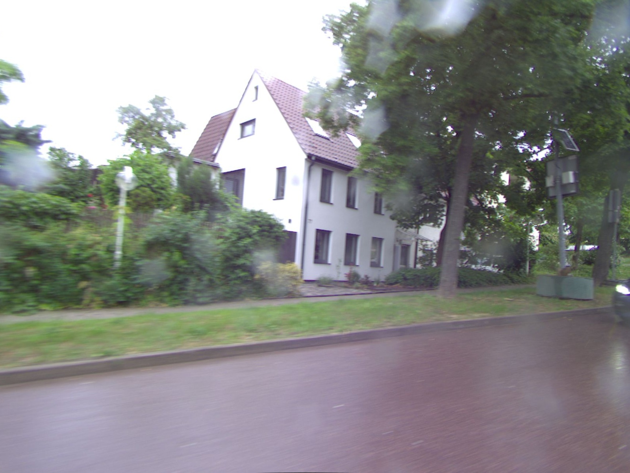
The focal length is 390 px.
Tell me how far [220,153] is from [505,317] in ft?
55.8

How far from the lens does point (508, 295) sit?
8969 mm

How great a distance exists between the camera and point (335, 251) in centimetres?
1739

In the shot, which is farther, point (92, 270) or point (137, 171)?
point (137, 171)

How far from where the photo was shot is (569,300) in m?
8.88

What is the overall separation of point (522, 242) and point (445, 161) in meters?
7.04

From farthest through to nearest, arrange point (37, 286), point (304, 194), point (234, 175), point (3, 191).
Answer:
point (234, 175), point (304, 194), point (3, 191), point (37, 286)

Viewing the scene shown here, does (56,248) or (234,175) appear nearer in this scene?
(56,248)

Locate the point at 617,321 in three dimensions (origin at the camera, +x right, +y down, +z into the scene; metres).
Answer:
(5.76, 1.54, 7.48)

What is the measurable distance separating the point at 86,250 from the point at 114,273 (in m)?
0.77

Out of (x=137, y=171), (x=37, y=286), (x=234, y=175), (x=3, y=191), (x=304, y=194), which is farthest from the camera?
(x=234, y=175)

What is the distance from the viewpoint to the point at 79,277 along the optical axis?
27.5 ft

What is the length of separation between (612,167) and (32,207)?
17.0 metres

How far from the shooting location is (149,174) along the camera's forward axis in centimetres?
1345

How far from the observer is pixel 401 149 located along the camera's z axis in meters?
9.59

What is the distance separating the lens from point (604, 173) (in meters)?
14.8

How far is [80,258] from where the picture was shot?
8225 mm

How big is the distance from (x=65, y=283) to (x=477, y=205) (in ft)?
47.0

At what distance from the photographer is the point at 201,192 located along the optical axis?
45.0 feet

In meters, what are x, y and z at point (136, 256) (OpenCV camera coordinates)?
(-4.23, 0.46, 9.11)

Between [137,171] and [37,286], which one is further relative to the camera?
[137,171]

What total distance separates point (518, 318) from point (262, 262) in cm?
753

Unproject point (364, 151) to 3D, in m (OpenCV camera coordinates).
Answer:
(1.00, -1.66, 7.88)
